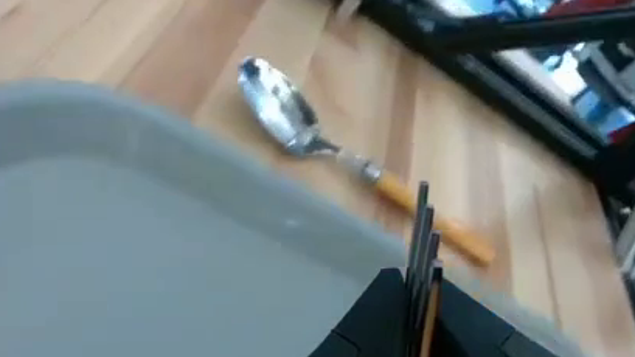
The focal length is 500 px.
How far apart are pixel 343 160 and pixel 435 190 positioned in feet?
0.24

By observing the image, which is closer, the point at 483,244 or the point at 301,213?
the point at 301,213

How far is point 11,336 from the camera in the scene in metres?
0.16

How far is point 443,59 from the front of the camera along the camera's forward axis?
0.44m

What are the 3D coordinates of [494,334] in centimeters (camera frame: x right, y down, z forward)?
(2.6, 2.3, 7.0)

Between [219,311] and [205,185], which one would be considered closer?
[219,311]

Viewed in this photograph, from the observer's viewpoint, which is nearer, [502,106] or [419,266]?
[419,266]

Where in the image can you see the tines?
[424, 227]

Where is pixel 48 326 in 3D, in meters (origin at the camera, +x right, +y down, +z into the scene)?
(-0.086, 0.048, 0.166)

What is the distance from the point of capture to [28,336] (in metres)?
0.16

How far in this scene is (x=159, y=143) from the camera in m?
0.22

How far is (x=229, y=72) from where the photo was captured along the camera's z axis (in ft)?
0.95

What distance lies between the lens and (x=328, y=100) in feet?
1.07

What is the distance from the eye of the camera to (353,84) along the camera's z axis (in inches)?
13.91

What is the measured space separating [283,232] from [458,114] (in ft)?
0.79

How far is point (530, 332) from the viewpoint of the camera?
0.27 meters

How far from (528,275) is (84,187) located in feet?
0.90

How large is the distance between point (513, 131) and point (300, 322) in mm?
327
